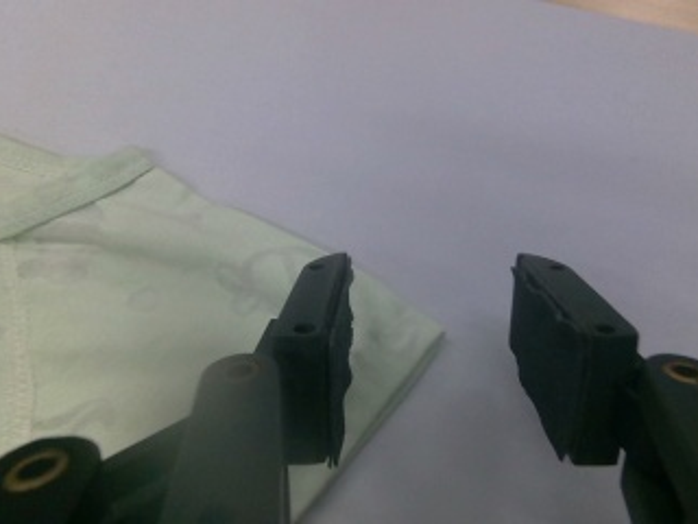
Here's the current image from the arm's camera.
straight-line distance the light green baby shirt located at 92,295 to pixel 622,435 (m): 0.13
distance from camera to the pale grey table cover located at 605,140 (m): 0.15
pixel 542,136 camera range (m): 0.15
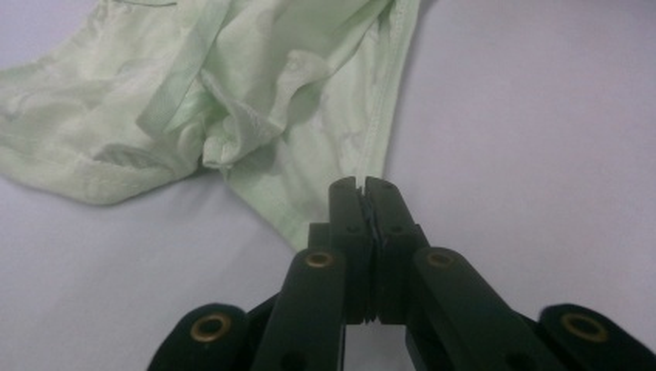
straight-line distance pixel 321,99 to pixel 375,184 (m): 0.05
distance from camera to pixel 321,99 (m): 0.13
pixel 500,54 camera range (m): 0.15
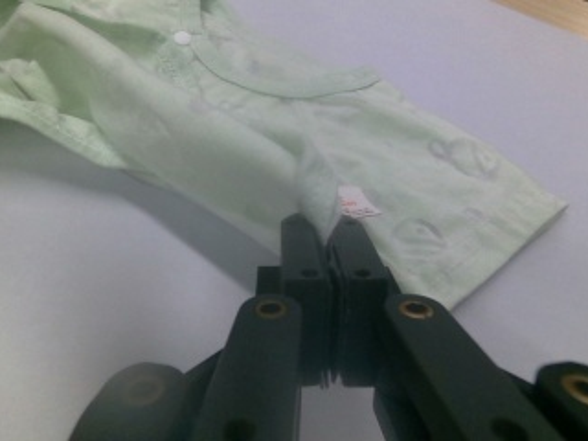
straight-line distance pixel 458,215 to the small white tag located at 359,203 (m): 0.04
distance from camera to pixel 46,179 (m): 0.16
the small white tag located at 359,203 camera range (m): 0.16
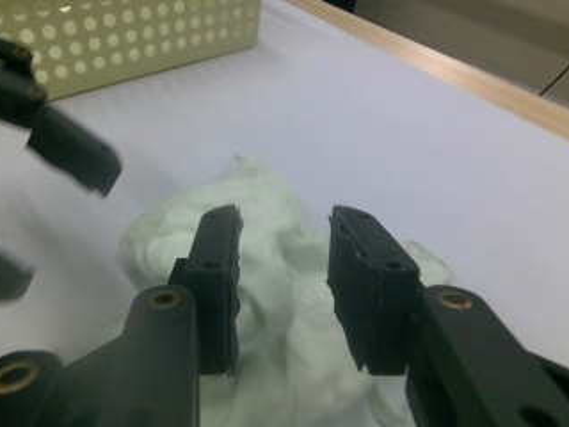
straight-line distance pixel 15,112 to pixel 294,82 (m): 0.25
distance from camera to pixel 544,43 (m): 1.20
pixel 15,112 camera range (m): 0.14
